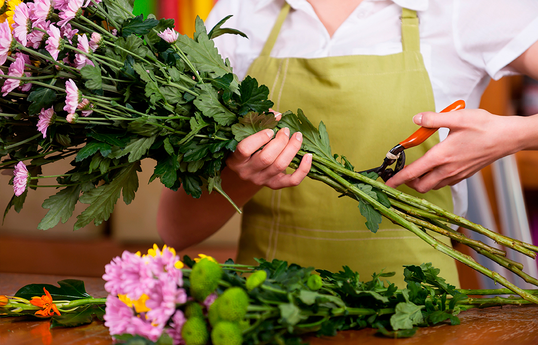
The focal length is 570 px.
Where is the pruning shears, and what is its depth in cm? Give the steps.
Pixel: (407, 144)
Edge pixels: (378, 174), (461, 100)
Apparent size = sqrt((461 - 378)**2 + (174 - 100)**2) = 111 px
Physical size ~ 18.0 cm
Distance = focal length * physical size / apparent size = 570 * 18.0 / 111 = 92.4 cm
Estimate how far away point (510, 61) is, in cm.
102.7
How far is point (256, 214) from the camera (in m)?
1.209
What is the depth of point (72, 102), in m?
0.718
